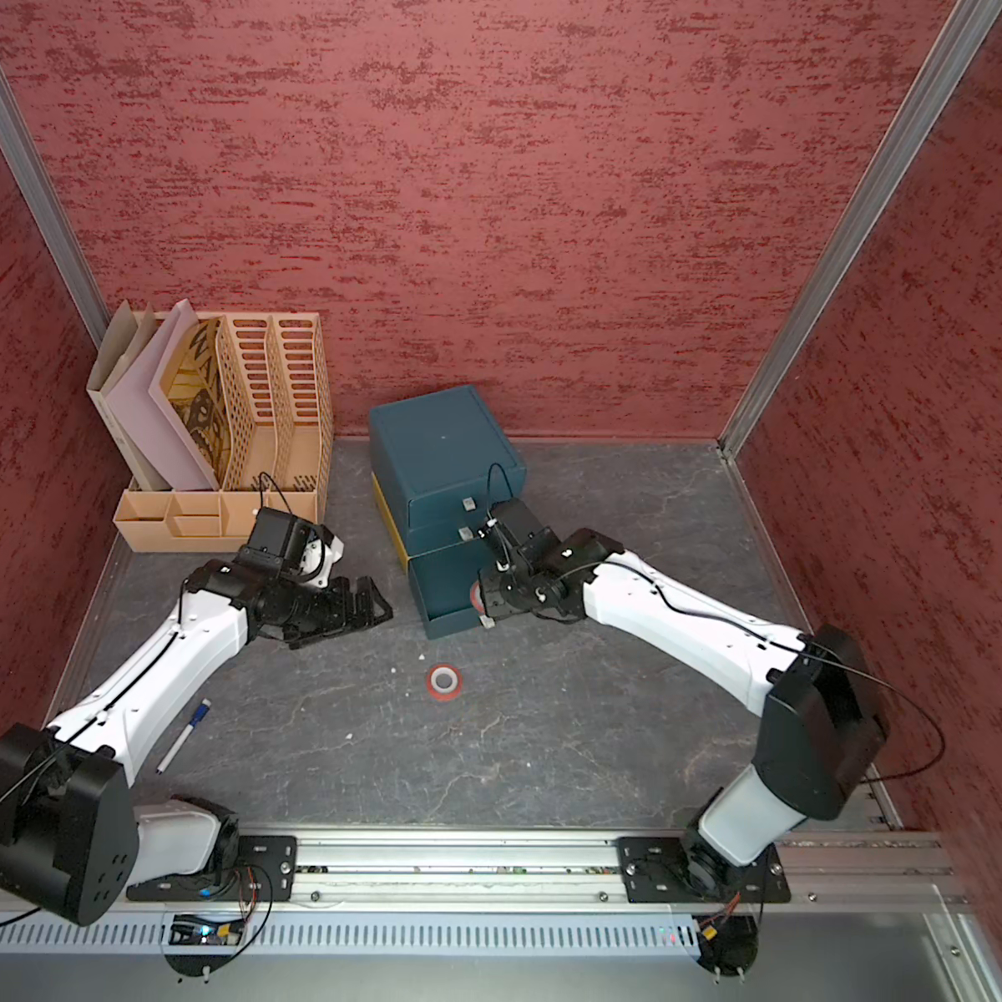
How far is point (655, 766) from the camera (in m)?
0.842
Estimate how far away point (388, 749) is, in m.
0.853
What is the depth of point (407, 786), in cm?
82.3
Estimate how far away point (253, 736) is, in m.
0.864
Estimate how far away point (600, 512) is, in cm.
113.4
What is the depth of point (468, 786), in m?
0.823
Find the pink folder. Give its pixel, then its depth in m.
(165, 462), 1.007 m
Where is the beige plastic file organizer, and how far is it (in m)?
(266, 450), 1.195 m
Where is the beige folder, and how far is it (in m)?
(141, 477), 1.010 m
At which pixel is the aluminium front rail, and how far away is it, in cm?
(343, 871), 76.5 cm
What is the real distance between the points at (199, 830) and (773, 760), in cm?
54.0
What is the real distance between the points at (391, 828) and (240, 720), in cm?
25.9
